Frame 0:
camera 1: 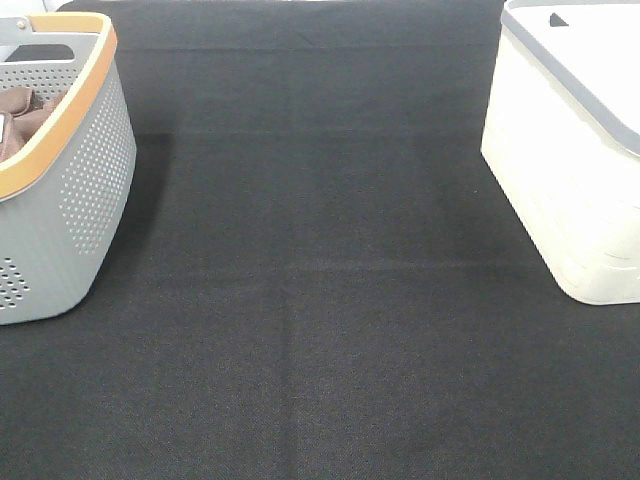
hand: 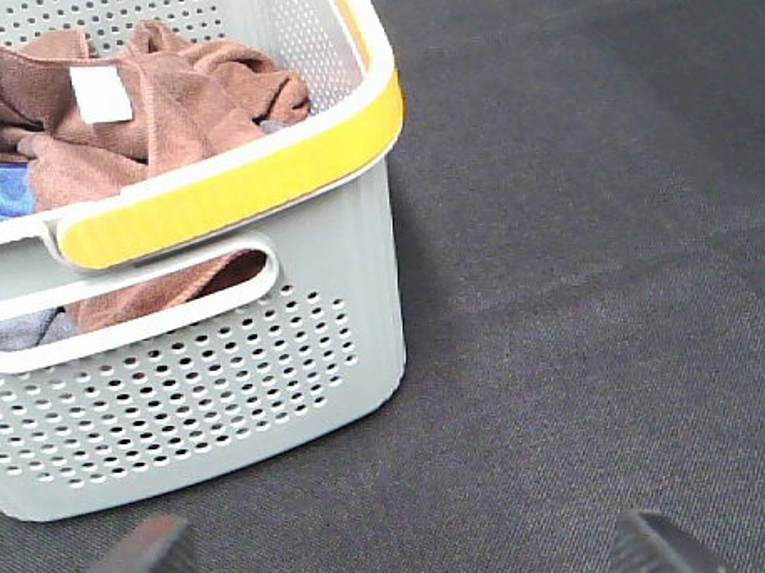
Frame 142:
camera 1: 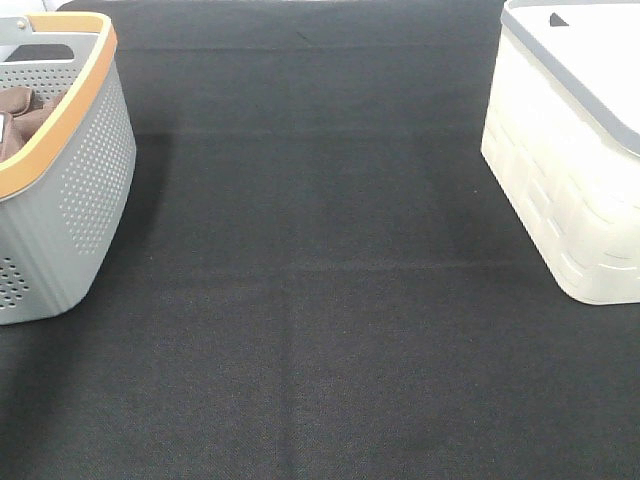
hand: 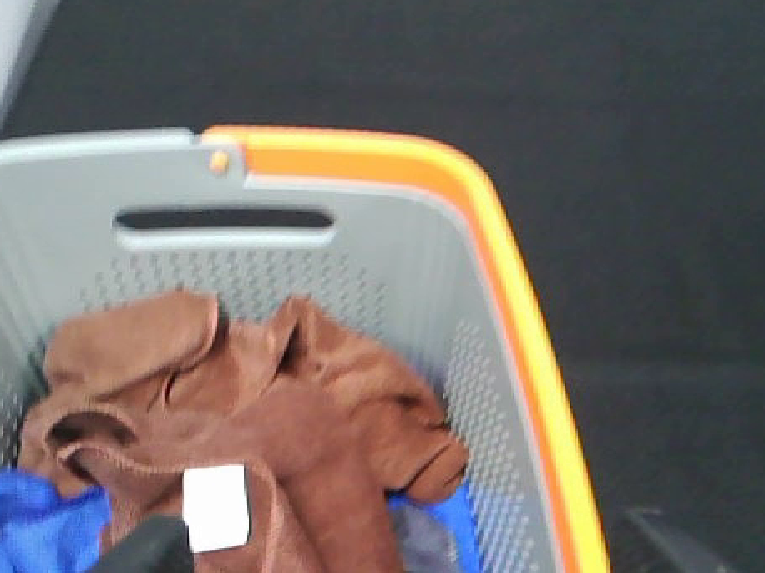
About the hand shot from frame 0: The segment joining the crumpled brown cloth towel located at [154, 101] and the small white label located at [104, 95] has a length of 3cm.
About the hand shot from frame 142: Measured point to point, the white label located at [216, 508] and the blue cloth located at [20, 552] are 9cm apart.
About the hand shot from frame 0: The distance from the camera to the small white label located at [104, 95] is 47cm.
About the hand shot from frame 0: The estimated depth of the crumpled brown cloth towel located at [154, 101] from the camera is 46cm.
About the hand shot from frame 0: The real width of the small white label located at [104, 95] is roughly 3cm.
